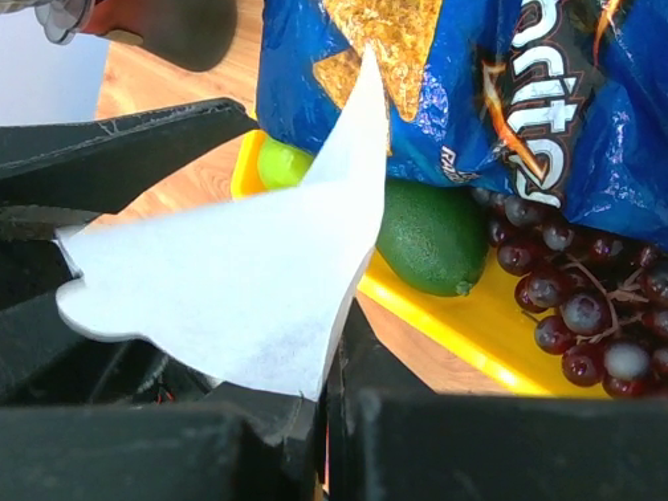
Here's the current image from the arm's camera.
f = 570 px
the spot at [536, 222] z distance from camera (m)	0.276
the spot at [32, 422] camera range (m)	0.033
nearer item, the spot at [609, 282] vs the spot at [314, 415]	spot at [314, 415]
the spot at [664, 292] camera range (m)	0.246
